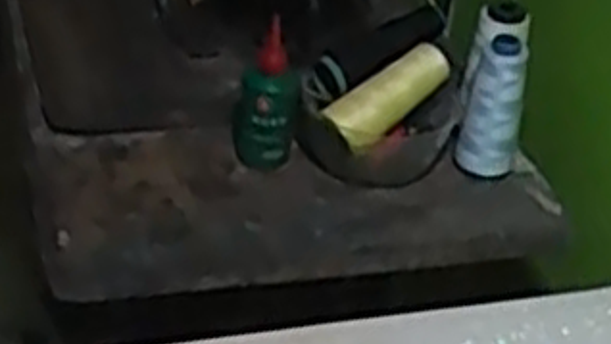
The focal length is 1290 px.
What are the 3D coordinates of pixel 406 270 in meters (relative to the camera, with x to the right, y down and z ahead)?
(0.074, 0.072, 0.958)

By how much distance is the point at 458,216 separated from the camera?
0.988 meters

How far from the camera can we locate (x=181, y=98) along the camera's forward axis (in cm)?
108.3

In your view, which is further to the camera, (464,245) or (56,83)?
(56,83)

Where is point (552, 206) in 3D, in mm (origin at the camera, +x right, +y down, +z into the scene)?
(193, 27, 1013)

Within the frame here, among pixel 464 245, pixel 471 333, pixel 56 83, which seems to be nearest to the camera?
pixel 471 333

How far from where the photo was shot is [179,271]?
3.013 feet

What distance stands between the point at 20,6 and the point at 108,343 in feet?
1.216

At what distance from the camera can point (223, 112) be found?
3.418 feet

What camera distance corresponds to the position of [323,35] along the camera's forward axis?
3.704 ft

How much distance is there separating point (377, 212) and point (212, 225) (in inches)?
4.91

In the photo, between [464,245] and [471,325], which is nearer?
[471,325]

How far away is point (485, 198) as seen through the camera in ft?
3.305

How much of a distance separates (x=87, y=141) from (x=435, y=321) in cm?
32.1

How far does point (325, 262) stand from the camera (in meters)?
0.949

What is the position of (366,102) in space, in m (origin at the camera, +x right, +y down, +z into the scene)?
(0.047, -0.054, 1.001)

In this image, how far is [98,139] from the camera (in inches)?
39.90

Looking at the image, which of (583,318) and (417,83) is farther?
(417,83)

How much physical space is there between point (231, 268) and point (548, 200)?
0.867 feet

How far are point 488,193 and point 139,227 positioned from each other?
0.894ft

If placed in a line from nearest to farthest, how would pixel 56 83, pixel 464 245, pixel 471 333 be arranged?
pixel 471 333 → pixel 464 245 → pixel 56 83

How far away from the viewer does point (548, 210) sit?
1.013 m

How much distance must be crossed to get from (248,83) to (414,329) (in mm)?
244
